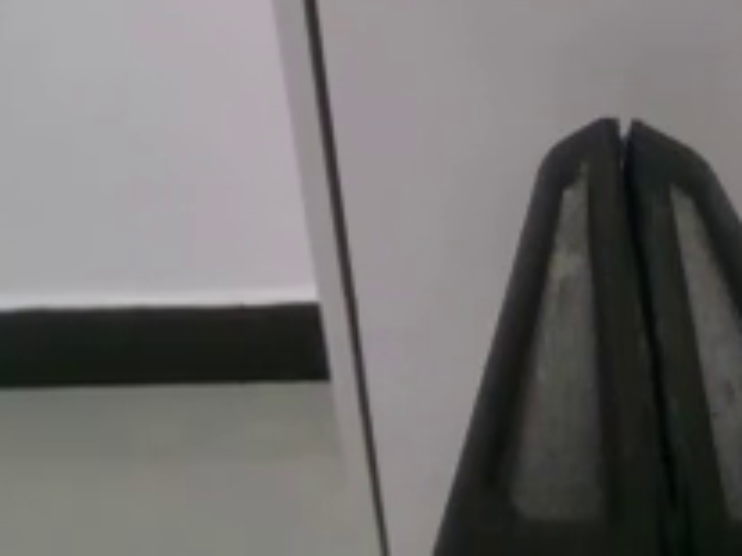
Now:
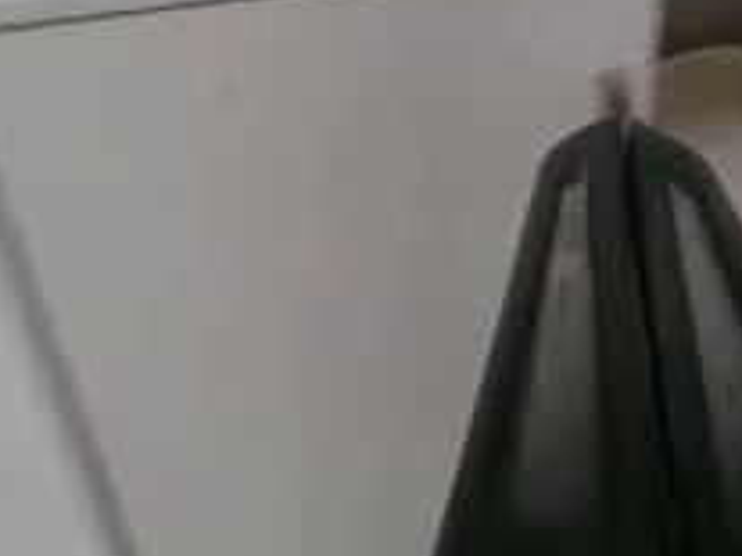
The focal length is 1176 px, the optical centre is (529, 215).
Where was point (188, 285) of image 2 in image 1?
out of view
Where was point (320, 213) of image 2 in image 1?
out of view
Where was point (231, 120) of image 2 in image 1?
out of view
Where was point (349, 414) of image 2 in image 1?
out of view
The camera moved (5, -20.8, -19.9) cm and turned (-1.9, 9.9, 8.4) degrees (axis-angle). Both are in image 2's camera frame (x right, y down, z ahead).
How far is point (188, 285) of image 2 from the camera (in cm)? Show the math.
In image 1: out of view, so can't triangulate
Depth by eye: about 37.7 cm
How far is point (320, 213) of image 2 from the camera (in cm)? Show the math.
In image 1: out of view, so can't triangulate
Depth by eye: about 37.6 cm
